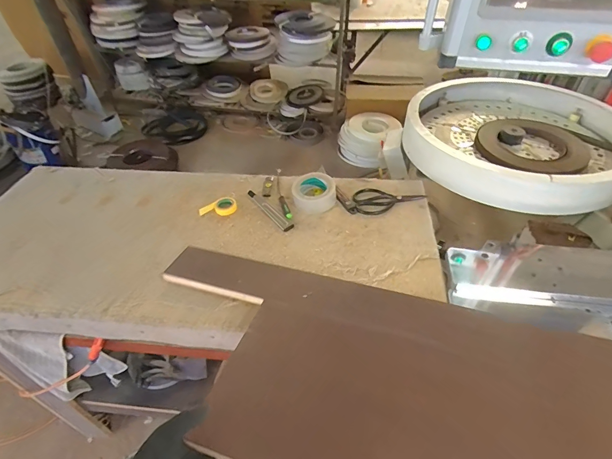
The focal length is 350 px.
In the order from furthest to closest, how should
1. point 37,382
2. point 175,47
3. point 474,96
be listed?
point 175,47 > point 474,96 > point 37,382

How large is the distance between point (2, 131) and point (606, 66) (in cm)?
275.9

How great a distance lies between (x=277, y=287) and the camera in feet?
2.18

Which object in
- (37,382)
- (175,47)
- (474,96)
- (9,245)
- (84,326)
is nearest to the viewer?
(84,326)

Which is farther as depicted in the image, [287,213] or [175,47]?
[175,47]

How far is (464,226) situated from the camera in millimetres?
2217

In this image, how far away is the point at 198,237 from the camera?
0.88 meters

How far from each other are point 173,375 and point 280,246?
2.403 feet

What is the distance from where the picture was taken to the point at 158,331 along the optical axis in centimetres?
74.3

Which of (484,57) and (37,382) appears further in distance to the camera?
(37,382)

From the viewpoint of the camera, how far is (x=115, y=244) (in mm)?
832

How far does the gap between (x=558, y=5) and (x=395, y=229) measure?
0.55 metres

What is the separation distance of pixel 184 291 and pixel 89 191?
1.498ft

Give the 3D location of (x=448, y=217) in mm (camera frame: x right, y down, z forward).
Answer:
(911, -74, 2273)

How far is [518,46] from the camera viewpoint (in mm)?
730

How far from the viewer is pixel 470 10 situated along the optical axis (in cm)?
71.9

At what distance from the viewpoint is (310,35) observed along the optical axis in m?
2.49

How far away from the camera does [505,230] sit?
6.979 ft

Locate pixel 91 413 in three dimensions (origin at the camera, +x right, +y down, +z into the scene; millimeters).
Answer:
(-859, 739, 1421)

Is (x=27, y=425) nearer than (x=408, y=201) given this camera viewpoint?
No

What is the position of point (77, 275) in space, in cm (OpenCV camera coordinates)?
(-51.0, 10.2, 79.0)

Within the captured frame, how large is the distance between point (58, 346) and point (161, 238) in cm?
37.3

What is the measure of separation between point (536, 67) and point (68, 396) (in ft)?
5.05
